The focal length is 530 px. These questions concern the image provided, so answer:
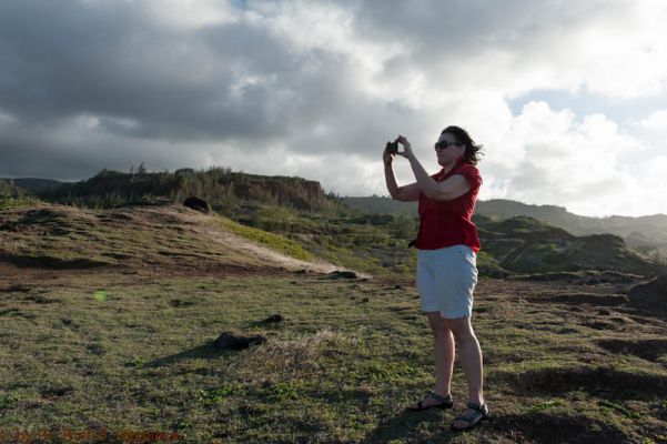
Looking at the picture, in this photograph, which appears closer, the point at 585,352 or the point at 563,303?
the point at 585,352

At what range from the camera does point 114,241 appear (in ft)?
77.4

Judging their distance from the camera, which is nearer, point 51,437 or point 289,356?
point 51,437

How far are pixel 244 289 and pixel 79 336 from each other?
6.77 meters

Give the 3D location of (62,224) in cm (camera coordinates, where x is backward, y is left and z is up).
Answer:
(-2473, 1273, -13)

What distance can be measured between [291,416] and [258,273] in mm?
16582

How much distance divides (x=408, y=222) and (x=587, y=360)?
72.5m

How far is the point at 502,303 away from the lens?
11.1 meters

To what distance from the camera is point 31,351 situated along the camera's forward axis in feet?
24.4

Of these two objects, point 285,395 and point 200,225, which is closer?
point 285,395

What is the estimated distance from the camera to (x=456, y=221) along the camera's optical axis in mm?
4141

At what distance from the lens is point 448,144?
428cm

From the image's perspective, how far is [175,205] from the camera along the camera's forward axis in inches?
1356

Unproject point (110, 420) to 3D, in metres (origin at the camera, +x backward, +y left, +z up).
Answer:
(-4.71, 2.00, -1.77)

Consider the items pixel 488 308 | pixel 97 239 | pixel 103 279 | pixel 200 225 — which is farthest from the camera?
pixel 200 225

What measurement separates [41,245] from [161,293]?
35.1 feet

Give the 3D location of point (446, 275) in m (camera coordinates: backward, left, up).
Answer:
(-4.03, -0.87, -0.41)

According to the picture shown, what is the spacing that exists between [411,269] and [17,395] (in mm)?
31233

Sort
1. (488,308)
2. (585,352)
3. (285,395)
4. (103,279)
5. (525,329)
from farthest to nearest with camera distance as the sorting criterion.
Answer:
(103,279) → (488,308) → (525,329) → (585,352) → (285,395)

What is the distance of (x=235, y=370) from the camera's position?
6.12 m

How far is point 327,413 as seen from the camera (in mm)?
4609

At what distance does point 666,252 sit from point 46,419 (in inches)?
3067

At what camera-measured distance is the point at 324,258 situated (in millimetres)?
36406
